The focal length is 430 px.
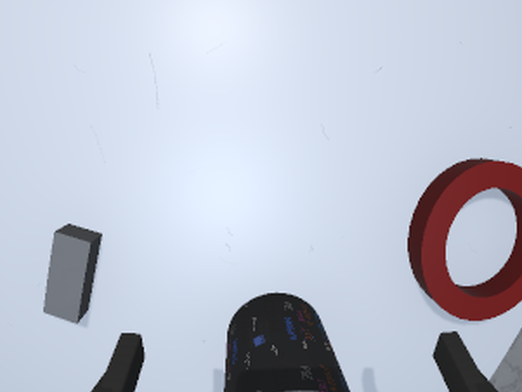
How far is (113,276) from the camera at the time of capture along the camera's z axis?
0.27 m

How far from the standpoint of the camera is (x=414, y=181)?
27.3cm

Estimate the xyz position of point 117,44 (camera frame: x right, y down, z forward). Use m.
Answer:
(-0.090, -0.098, 0.250)

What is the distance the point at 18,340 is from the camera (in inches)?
10.87

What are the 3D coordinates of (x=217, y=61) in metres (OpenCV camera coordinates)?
(-0.026, -0.084, 0.255)

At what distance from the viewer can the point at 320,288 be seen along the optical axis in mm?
280

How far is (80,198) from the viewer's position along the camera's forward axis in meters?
0.26

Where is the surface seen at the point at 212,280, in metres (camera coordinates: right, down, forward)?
(-0.032, 0.055, 0.276)

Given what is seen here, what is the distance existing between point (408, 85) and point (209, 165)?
140mm

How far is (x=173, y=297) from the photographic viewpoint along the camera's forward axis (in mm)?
276

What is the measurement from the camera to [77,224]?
26.6cm

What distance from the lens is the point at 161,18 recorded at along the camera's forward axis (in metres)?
0.25

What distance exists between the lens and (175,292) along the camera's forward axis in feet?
0.91
